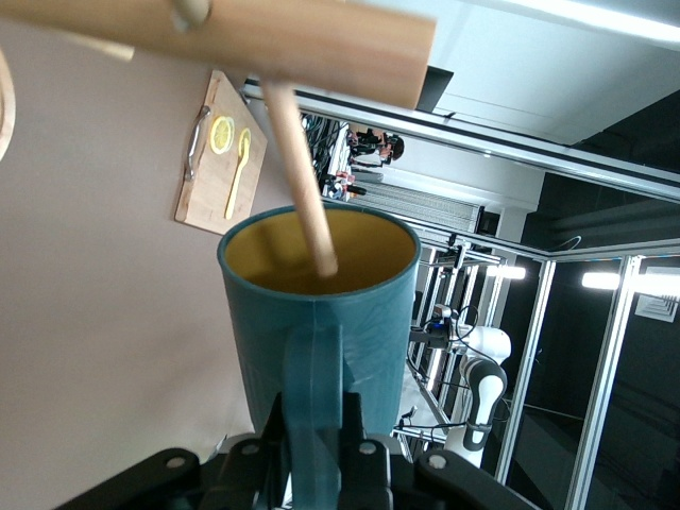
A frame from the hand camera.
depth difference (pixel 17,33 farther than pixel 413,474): 194 mm
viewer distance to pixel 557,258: 1735 mm
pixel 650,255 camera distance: 1201 mm
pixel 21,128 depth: 325 mm
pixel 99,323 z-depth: 490 mm
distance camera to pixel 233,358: 1192 mm
